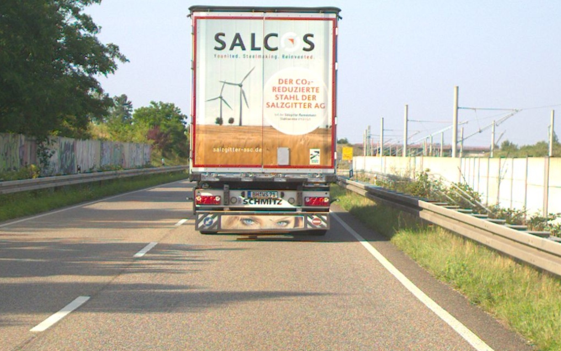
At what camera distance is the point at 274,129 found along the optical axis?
31.8 metres

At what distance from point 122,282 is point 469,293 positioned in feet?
13.9

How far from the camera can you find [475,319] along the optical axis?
58.2 feet

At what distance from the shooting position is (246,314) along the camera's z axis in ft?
58.7

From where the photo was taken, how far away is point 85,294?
67.2 feet

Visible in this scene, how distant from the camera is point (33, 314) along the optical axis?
17701 mm

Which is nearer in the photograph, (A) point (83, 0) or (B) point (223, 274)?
(B) point (223, 274)

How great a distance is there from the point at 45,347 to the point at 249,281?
8350 millimetres

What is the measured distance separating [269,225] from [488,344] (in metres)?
16.8

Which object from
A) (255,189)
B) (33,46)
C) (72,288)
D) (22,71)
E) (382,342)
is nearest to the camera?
(382,342)

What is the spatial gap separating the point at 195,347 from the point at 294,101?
17.4 meters

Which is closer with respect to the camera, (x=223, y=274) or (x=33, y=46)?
(x=223, y=274)

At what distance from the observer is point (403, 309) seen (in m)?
18.8

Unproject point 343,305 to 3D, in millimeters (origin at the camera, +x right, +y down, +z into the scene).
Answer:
(638, 1310, 19240)

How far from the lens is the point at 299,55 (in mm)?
31882

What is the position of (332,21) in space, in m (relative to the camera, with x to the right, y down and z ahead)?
(0.87, -2.58, 31.86)

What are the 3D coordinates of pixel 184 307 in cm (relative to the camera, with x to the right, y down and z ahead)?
(-96, 130, 1883)

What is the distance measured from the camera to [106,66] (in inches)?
2871

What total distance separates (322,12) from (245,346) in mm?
17471

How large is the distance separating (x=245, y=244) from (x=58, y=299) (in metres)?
11.9

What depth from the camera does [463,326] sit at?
55.8ft

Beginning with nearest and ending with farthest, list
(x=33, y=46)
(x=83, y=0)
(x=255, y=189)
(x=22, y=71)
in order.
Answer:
(x=255, y=189)
(x=22, y=71)
(x=33, y=46)
(x=83, y=0)
